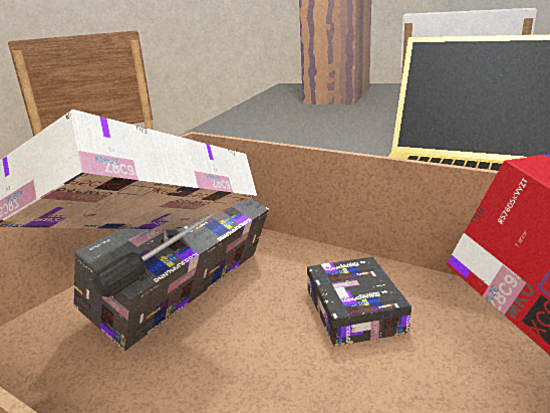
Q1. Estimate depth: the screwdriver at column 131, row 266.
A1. 37.8 cm

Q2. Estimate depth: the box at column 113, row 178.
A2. 28.3 cm

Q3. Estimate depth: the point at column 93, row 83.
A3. 170.4 cm

